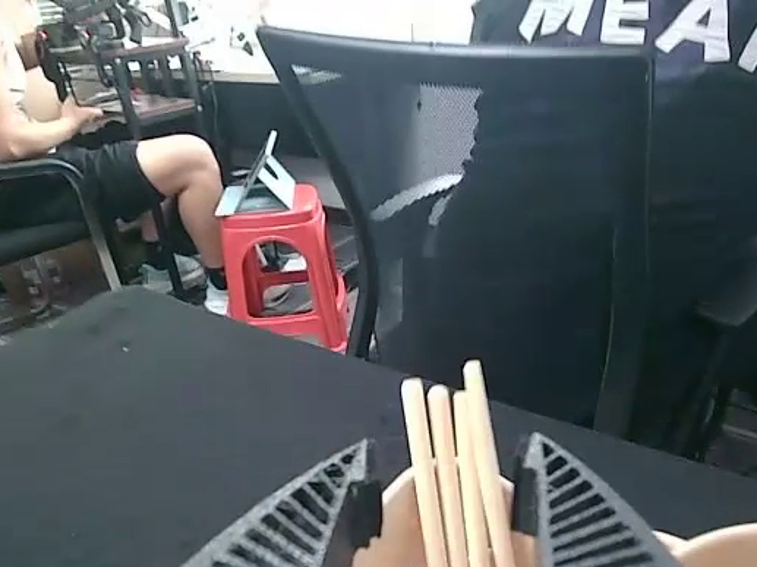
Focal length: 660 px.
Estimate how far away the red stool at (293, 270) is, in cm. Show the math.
True span ~ 26.6 cm
Edge pixels: (225, 277), (334, 266)
Apparent span = sqrt((334 - 225)**2 + (277 - 266)**2) = 110 px
Distance from the camera = focal length * true span / apparent span = 660 * 26.6 / 110 = 159.6 cm
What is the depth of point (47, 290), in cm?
207.7
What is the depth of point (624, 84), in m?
0.502
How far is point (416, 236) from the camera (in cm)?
71.1
